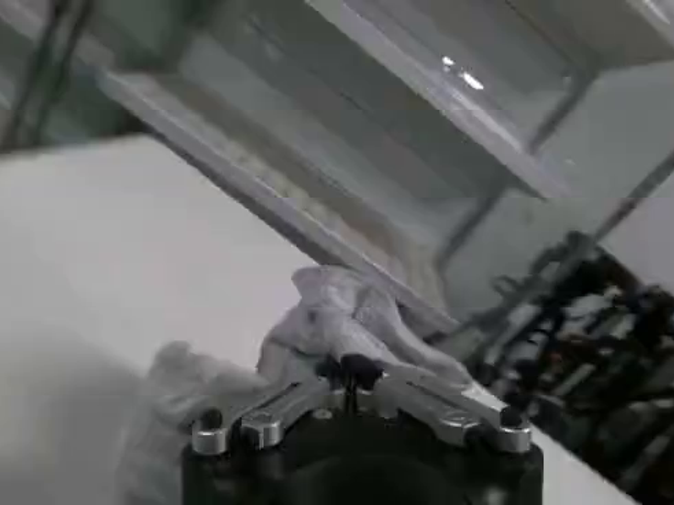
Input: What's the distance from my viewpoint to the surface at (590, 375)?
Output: About 1269 mm
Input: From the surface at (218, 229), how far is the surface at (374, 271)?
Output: About 520 mm
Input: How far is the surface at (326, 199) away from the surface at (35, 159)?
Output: About 794 mm
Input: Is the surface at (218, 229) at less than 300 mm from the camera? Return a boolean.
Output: False
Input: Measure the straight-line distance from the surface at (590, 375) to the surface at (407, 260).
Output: About 615 mm
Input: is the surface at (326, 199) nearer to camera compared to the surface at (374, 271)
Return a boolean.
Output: False
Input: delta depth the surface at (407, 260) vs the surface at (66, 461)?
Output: About 970 mm
